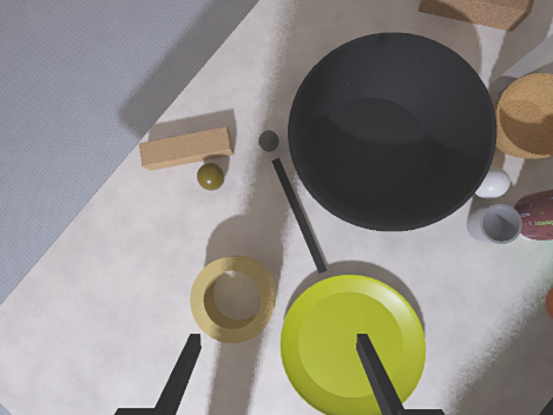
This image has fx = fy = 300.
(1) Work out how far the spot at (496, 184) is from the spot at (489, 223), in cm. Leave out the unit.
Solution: 6.1
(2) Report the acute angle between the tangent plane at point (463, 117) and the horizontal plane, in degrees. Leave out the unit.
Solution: 73
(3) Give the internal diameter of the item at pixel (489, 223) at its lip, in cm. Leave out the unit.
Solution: 4.5
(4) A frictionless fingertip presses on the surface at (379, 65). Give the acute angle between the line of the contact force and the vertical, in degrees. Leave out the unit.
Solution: 72
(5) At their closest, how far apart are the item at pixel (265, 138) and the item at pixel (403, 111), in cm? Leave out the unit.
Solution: 3.6
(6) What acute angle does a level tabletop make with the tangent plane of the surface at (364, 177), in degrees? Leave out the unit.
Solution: 0
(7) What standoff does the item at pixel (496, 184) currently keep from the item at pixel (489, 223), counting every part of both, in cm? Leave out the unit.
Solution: 1.0
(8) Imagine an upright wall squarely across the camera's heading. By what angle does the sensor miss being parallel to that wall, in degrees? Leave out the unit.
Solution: 82
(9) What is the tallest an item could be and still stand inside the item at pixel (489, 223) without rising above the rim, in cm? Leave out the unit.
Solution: 3.1
